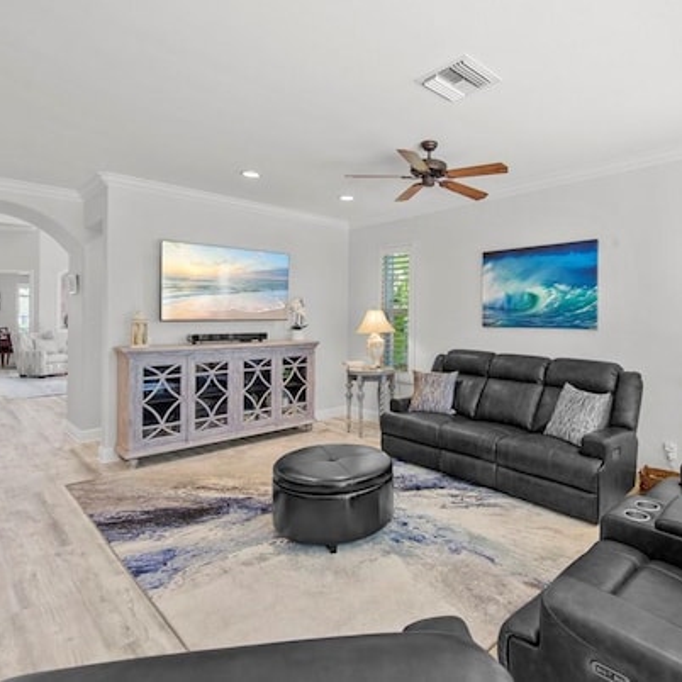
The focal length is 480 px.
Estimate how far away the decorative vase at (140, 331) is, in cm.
442.6
